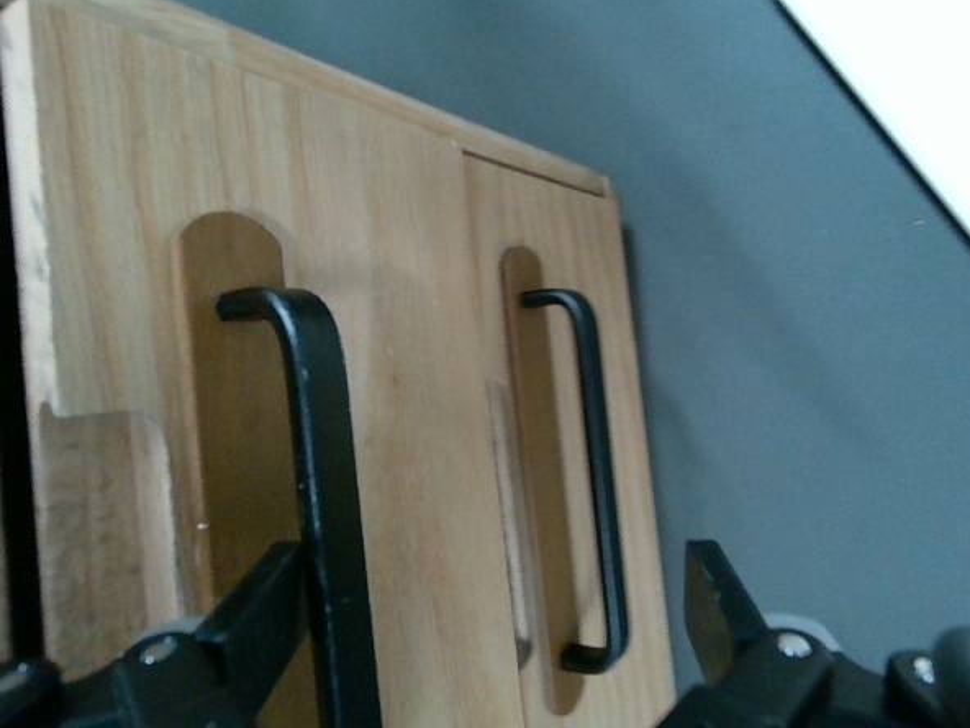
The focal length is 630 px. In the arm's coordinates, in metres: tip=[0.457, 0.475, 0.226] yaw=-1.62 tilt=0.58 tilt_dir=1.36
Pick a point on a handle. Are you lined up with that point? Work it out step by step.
Handle: pixel (580, 658)
Going straight down, the gripper lands at: (746, 411)
Gap right in the picture ~ -0.037 m
Gap up in the picture ~ -0.091 m
Picture right, in the arm's axes = (cos(yaw), sin(yaw)) = (cos(-1.62), sin(-1.62)) = (-0.049, -0.999)
Picture up, in the arm's axes = (-sin(yaw), cos(yaw)) = (0.999, -0.049)
Move = gap right * picture right + gap up * picture up = -0.037 * (-0.049, -0.999) + (-0.091) * (0.999, -0.049) = (-0.089, 0.041) m
Goal = tip + move = (0.457, 0.475) + (-0.089, 0.041) = (0.368, 0.516) m
Length of the move = sqrt((-0.089)**2 + 0.041**2) = 0.098 m
Lined up (within 0.02 m)? 0.098 >= 0.02, so no
